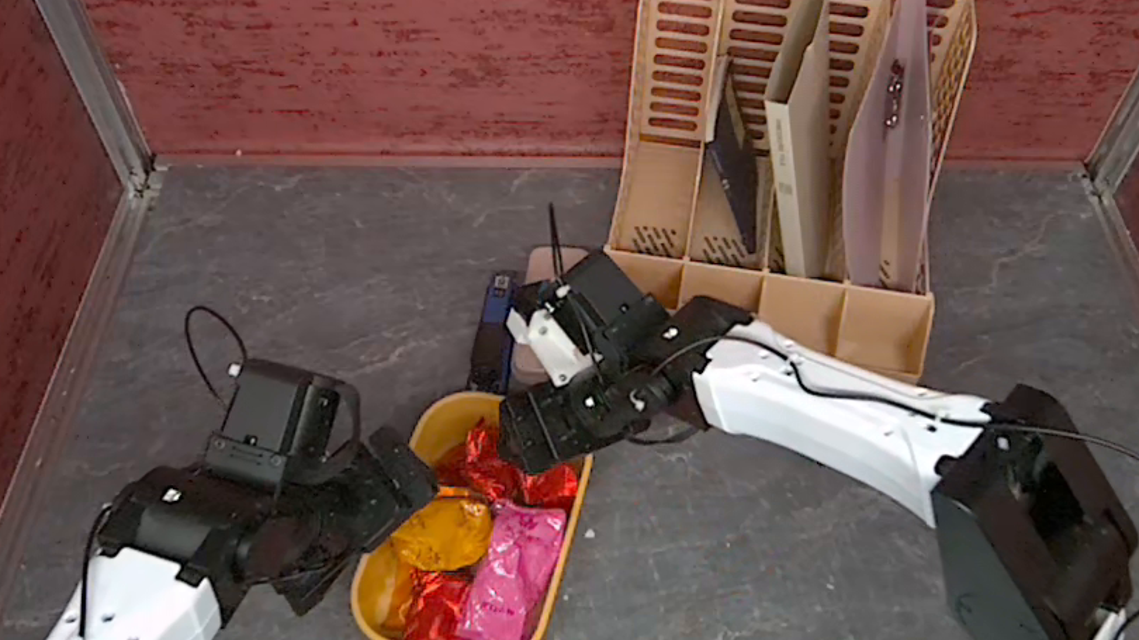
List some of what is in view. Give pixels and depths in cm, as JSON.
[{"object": "lilac clipboard in organizer", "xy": [887, 163], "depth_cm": 119.2}, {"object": "black folder in organizer", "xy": [738, 163], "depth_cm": 103.9}, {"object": "beige folder in organizer", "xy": [796, 100], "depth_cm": 86.6}]
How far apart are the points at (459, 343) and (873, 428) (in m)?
0.574
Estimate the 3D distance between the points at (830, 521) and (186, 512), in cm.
60.9
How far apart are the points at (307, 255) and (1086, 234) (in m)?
0.907
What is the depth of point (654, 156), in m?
1.234
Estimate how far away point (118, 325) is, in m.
1.101
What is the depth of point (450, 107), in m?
1.208
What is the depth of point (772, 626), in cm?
88.4
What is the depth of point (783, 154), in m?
0.904
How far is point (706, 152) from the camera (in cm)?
105.1
